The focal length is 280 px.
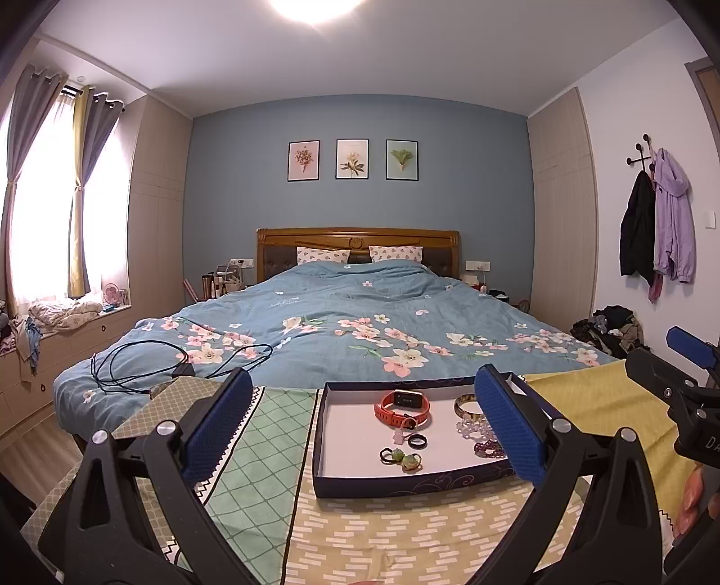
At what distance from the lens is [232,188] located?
2374 millimetres

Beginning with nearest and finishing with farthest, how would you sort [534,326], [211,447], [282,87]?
[211,447] < [534,326] < [282,87]

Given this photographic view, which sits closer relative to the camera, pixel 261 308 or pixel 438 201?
pixel 261 308

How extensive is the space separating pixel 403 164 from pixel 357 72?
38.00 inches

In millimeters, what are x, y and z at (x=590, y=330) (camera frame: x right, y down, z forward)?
(1451, 259, 1313)

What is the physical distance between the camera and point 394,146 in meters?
2.296

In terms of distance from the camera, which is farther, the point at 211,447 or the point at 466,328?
the point at 466,328

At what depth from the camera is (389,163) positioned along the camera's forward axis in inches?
91.46

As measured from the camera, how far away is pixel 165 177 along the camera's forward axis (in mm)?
2024

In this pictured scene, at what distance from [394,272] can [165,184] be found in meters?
2.324

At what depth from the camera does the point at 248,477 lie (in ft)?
0.699

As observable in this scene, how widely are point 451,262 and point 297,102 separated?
7.054ft

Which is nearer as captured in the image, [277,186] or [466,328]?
[466,328]

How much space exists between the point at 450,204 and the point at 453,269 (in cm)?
60.9

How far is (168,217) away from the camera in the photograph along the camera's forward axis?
2160 mm

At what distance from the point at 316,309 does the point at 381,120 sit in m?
2.085

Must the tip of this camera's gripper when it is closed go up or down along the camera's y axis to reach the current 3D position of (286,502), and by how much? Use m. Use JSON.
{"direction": "down", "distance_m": 0.159}

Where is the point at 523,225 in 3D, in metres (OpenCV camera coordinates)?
(1.594, -0.644, 2.375)

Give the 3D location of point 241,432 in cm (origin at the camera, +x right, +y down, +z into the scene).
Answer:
(-14.9, 17.6, 28.5)

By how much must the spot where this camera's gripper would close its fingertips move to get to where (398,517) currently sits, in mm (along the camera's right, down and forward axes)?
(31, 163, 49)

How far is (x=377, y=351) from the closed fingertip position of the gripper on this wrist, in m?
0.567

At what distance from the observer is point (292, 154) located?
7.611ft

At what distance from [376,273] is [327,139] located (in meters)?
1.370

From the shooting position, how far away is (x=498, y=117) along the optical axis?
220.4cm

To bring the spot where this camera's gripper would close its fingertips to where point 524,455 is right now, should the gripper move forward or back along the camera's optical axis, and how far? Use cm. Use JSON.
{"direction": "back", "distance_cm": 6.7}

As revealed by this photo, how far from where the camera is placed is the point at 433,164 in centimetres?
231.4

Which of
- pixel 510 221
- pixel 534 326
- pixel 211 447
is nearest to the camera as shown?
pixel 211 447
